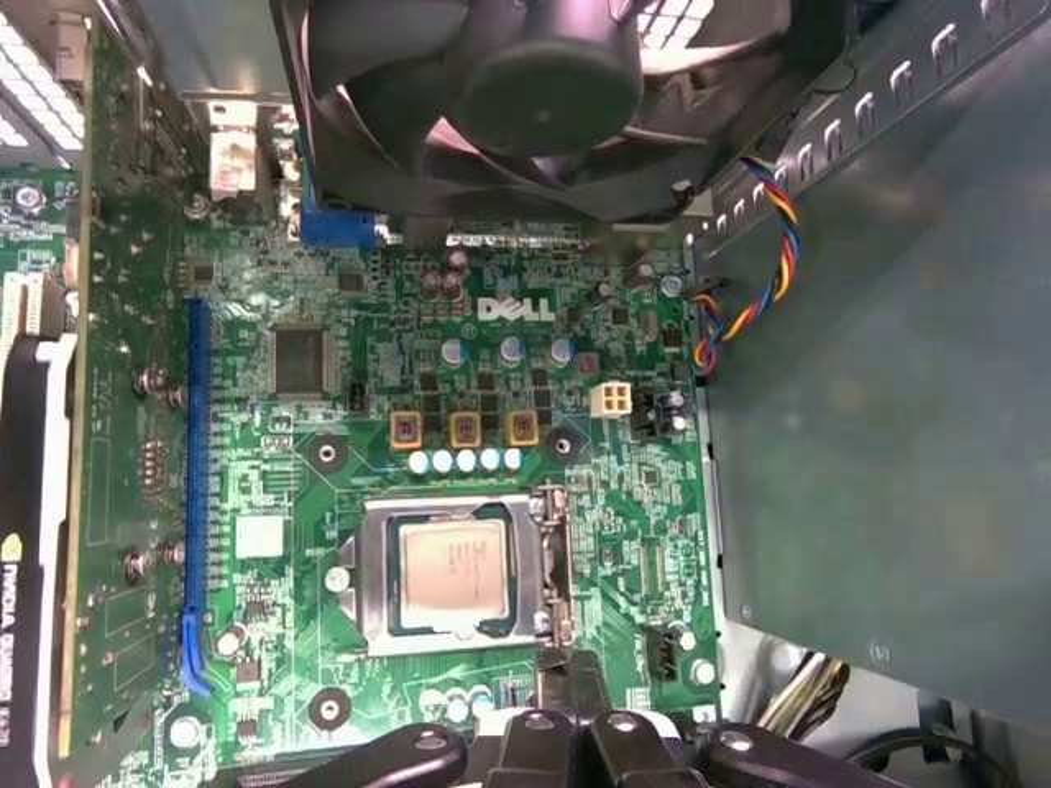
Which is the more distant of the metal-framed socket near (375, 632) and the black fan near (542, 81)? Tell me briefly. The metal-framed socket is further.
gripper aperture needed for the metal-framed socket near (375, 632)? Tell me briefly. 0.059 meters, roughly.
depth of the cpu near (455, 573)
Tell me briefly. It's 0.198 meters away.
